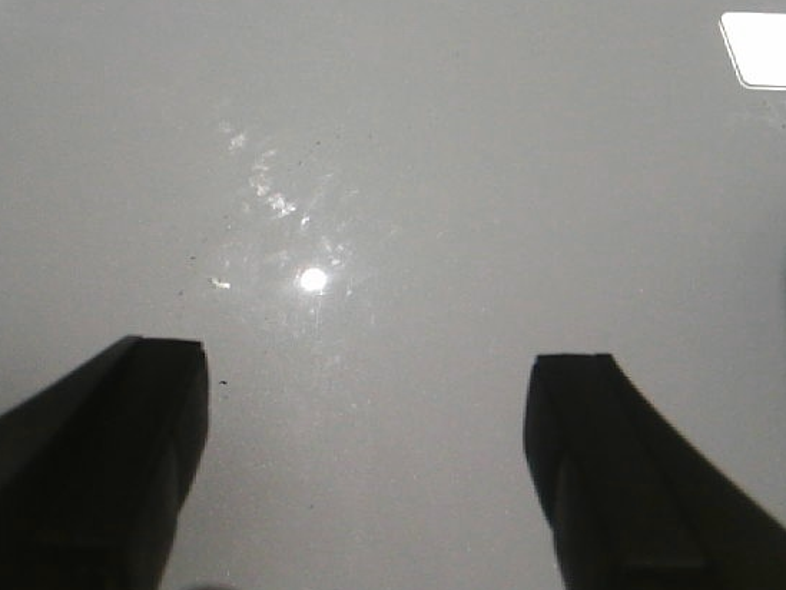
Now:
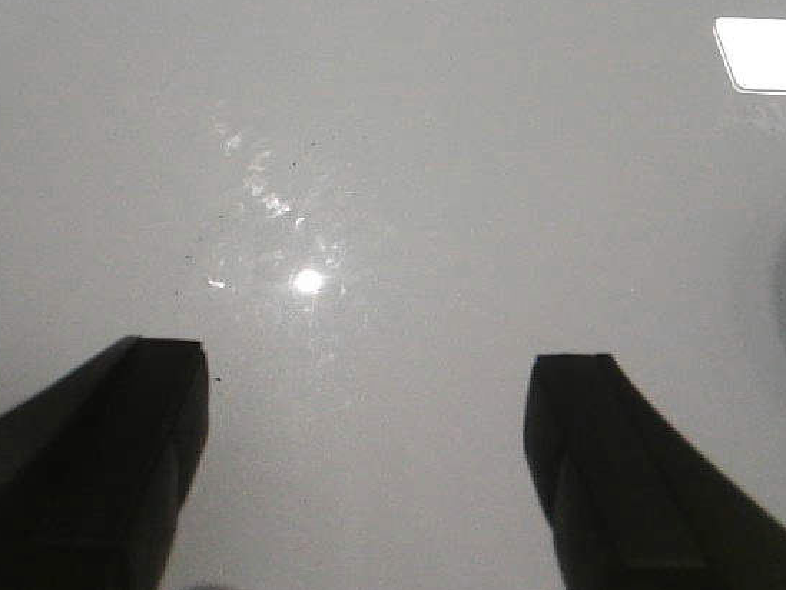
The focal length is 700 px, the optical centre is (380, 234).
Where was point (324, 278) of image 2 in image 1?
[329, 279]
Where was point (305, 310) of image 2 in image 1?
[311, 311]
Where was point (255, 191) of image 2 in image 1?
[260, 190]
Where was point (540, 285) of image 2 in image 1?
[547, 286]
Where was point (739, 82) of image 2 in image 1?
[746, 78]
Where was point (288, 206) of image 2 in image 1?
[293, 206]
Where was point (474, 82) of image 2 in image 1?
[480, 79]
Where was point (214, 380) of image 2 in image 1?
[218, 382]
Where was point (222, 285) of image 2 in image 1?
[227, 286]
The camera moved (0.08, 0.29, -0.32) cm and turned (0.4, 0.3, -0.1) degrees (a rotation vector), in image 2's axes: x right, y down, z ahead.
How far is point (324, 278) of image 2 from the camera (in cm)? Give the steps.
In image 1: (329, 279)
Lens distortion: small
Without the rotation = (329, 279) rotated by (-0.4, -0.3, 0.1) degrees = (325, 284)
Shift in y = 284 - 278 = 6 px, too small to triangulate
Depth: about 36.0 cm
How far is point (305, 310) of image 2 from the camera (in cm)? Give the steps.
In image 1: (311, 311)
Lens distortion: small
Without the rotation = (311, 311) rotated by (-0.4, -0.3, 0.1) degrees = (307, 316)
Shift in y = 316 - 310 = 6 px, too small to triangulate
Depth: about 35.0 cm
